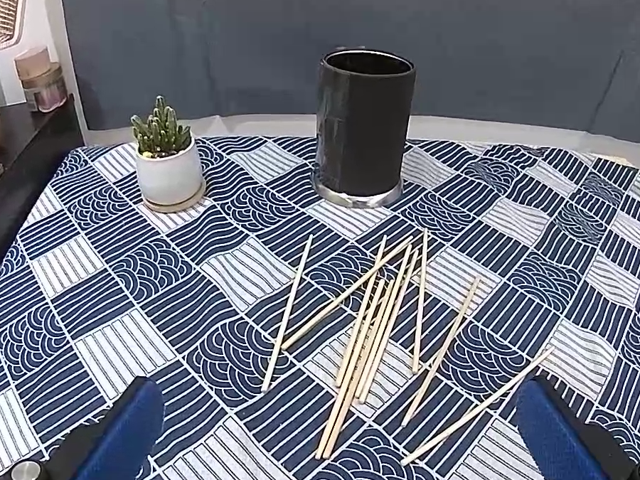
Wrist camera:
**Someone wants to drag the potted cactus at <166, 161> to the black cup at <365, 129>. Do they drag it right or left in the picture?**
right

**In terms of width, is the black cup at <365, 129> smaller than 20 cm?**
yes

